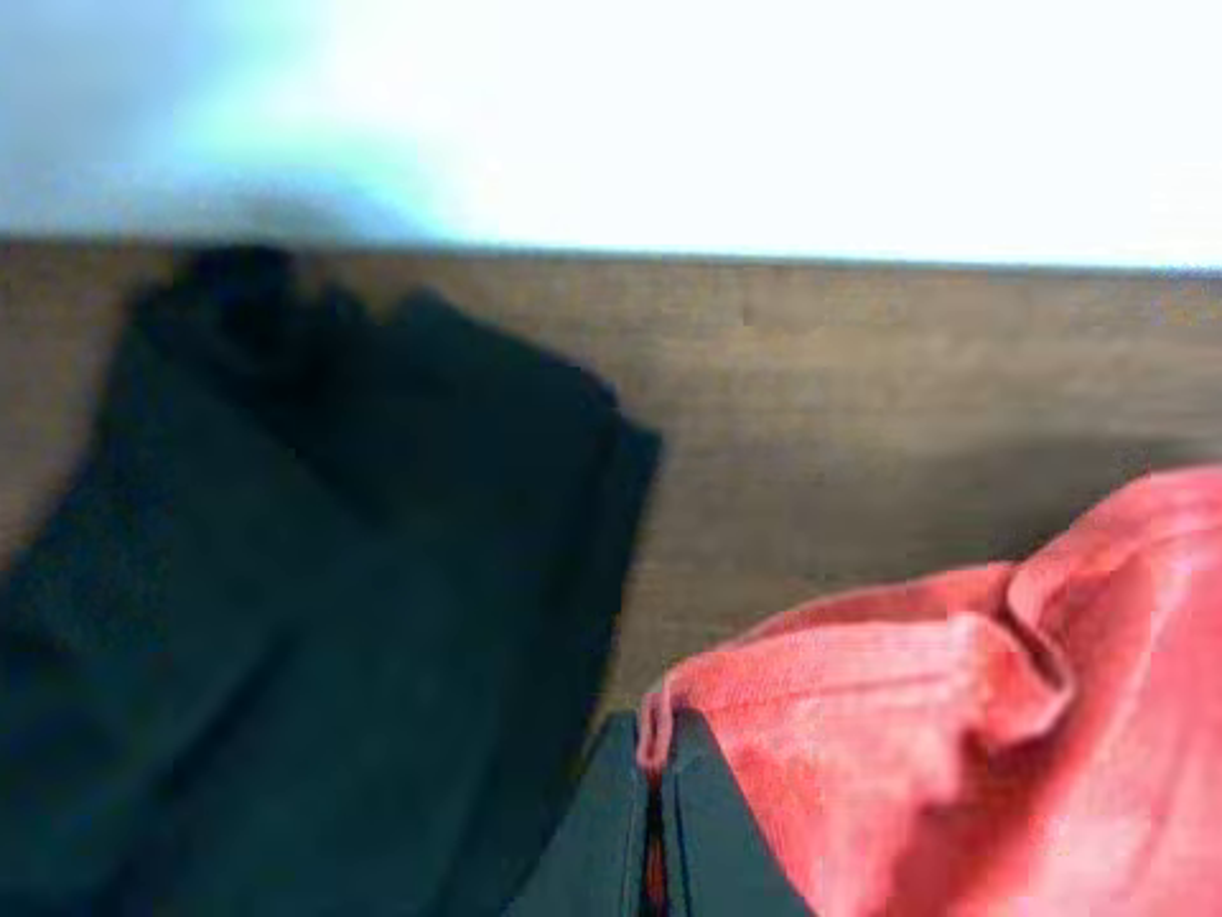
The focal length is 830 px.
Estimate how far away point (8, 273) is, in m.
0.233
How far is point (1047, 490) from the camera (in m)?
0.202
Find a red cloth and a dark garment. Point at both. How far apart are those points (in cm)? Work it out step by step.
Red cloth: pixel (1060, 734), depth ≈ 17.5 cm
Dark garment: pixel (245, 722), depth ≈ 17.5 cm
Gap in the image plane ≈ 17.4 cm
Depth gap = 17.5 − 17.5 = 0.0 cm
Total distance = √(gap in the image plane² + depth gap²) = √(17.4² + 0.0²) = 17.4 cm
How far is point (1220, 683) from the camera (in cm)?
17.7
